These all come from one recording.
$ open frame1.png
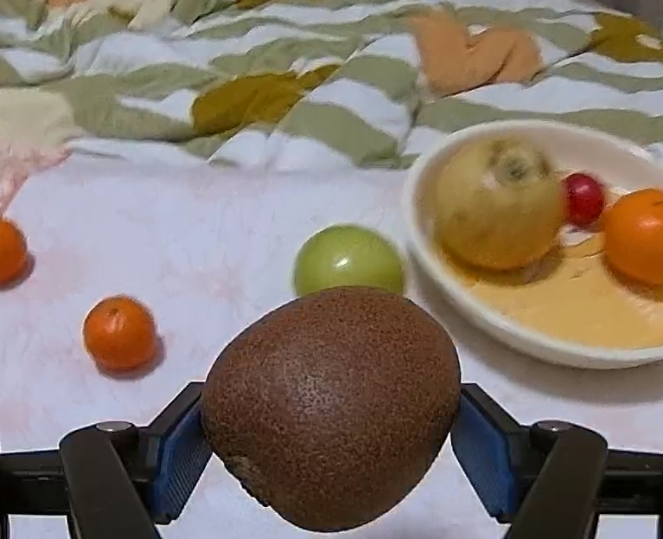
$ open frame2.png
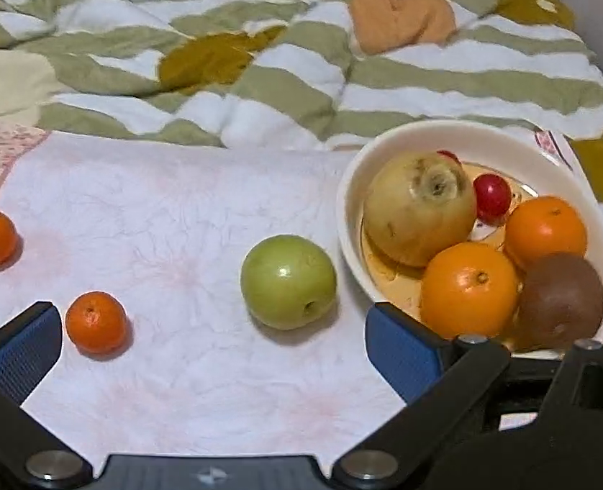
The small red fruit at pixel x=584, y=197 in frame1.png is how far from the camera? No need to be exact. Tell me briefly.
Depth: 36 centimetres.
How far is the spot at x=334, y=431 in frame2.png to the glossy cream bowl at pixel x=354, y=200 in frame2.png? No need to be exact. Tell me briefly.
About 15 centimetres.
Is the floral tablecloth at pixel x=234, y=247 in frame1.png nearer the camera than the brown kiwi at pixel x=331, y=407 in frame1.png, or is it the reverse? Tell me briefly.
Closer: the brown kiwi
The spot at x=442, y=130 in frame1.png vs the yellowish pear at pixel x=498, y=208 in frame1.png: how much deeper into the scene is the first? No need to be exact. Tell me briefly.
About 51 centimetres.
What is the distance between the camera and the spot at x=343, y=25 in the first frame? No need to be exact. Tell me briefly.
About 100 centimetres.
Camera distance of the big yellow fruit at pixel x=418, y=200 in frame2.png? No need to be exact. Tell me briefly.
The camera is 31 centimetres from the big yellow fruit at pixel x=418, y=200 in frame2.png.
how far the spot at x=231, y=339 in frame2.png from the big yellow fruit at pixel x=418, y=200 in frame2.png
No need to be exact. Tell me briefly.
I get 14 centimetres.
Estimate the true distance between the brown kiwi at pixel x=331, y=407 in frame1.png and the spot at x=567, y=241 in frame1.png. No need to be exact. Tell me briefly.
Just about 29 centimetres.
